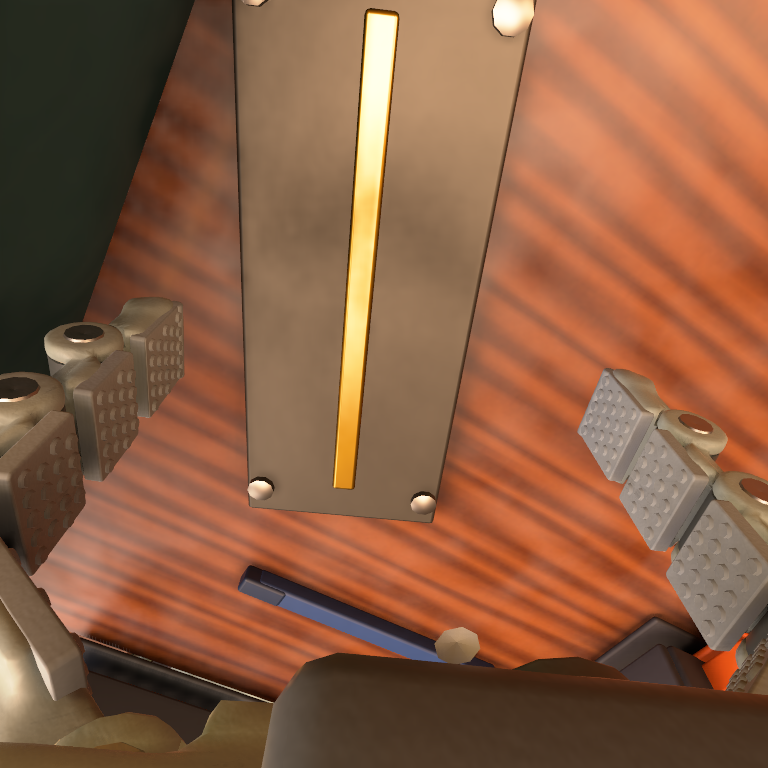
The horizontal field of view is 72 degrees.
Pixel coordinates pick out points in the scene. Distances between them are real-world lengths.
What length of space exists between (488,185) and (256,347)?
10.6 centimetres

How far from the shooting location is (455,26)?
6.19 inches

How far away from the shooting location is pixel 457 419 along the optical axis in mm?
240

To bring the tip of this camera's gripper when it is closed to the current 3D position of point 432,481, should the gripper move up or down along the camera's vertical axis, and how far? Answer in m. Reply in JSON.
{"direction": "down", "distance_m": 0.049}

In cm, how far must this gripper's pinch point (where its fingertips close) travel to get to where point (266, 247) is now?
7.6

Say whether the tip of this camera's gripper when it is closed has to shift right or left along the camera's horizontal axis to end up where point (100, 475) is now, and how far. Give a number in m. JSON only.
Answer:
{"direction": "left", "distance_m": 0.060}

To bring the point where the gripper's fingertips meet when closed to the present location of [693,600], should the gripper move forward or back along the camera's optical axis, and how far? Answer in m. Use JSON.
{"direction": "back", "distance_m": 0.046}

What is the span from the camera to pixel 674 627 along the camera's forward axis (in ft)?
0.988

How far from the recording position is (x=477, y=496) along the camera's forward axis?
0.860 ft

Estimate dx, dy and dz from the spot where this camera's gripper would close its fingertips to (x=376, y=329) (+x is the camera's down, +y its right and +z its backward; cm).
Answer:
(-1.7, -0.6, -5.6)

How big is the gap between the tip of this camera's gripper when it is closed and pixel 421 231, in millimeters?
63

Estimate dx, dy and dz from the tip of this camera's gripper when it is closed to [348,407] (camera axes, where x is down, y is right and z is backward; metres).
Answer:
(0.014, -0.018, -0.073)

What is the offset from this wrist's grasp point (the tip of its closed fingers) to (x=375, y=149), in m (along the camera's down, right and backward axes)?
(-0.073, -0.006, -0.024)

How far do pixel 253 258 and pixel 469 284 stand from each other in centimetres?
8.0

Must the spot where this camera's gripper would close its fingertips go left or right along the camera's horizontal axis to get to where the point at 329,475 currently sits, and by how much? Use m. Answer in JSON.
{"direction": "left", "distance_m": 0.028}

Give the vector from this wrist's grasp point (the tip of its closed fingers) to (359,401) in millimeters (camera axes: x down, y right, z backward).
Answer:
(11, -13, -71)

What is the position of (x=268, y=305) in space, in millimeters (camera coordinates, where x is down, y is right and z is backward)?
(-30, -44, -202)

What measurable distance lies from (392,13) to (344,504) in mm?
193

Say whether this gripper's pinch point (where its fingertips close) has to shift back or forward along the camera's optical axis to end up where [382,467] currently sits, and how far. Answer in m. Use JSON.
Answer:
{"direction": "forward", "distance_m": 0.090}

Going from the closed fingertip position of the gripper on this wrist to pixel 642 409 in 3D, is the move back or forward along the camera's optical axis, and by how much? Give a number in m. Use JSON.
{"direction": "back", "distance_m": 0.020}
